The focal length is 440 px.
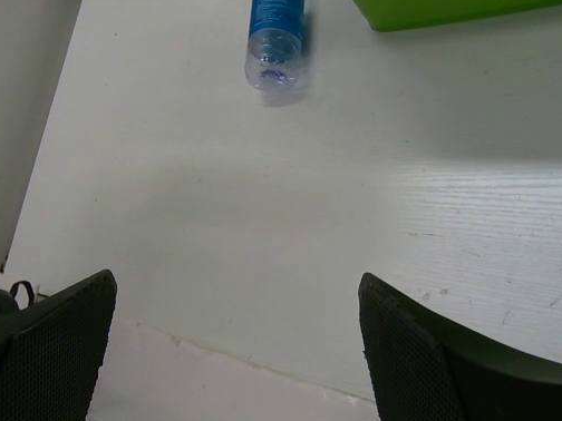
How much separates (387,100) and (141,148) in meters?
0.376

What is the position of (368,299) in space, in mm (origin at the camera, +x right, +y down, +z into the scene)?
(27, 28, 136)

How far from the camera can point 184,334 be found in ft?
1.683

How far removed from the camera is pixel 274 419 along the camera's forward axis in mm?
423

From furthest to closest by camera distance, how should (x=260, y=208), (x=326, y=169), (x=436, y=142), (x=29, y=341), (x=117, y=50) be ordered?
(x=117, y=50) → (x=260, y=208) → (x=326, y=169) → (x=436, y=142) → (x=29, y=341)

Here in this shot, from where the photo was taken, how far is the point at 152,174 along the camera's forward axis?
625mm

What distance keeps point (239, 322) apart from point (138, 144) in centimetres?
33.6

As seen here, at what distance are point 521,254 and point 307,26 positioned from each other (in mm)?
359

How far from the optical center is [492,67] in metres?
0.414

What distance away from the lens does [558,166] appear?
36.3 cm

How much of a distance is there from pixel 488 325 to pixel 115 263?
0.484 meters

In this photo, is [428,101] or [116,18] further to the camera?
[116,18]

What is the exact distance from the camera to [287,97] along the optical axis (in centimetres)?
53.1

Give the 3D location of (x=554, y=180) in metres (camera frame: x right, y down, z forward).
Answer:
(0.218, -0.023, 0.361)

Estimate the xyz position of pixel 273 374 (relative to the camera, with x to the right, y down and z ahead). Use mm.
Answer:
(-8, 168, 437)

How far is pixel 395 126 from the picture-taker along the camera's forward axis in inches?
17.61

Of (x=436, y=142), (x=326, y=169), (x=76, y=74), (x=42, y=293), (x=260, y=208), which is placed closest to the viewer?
(x=436, y=142)

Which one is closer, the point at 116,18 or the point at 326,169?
the point at 326,169

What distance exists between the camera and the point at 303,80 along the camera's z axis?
525mm

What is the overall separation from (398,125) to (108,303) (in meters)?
0.371

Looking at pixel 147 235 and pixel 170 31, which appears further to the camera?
pixel 170 31

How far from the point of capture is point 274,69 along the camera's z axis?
1.658 feet

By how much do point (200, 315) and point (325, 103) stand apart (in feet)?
0.936
